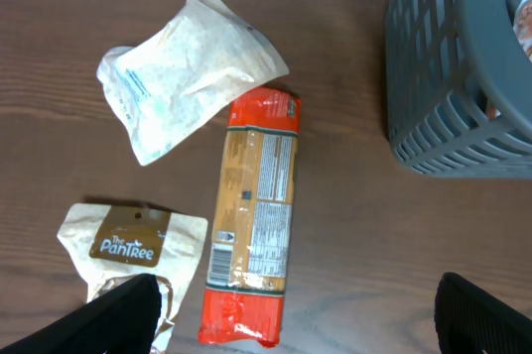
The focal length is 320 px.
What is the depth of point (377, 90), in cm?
41.0
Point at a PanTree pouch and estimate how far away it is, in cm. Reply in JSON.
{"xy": [131, 243], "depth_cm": 35.0}
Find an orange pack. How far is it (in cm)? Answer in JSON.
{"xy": [256, 214], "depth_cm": 35.8}
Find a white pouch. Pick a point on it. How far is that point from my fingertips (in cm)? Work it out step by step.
Where the fingertips would meet: at (284, 292), depth: about 9.5 cm
White pouch: at (188, 73), depth: about 37.8 cm
Ahead = object depth - fingertip depth = 37.8 - 9.5 = 28.3 cm
Right of the fingertips: about -11.7 cm
Down from the fingertips: about -15.7 cm
Total distance = sqrt(ahead^2 + right^2 + down^2) = sqrt(28.3^2 + (-11.7)^2 + (-15.7)^2) = 34.4 cm
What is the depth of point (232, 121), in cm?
37.8
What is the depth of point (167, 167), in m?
0.397
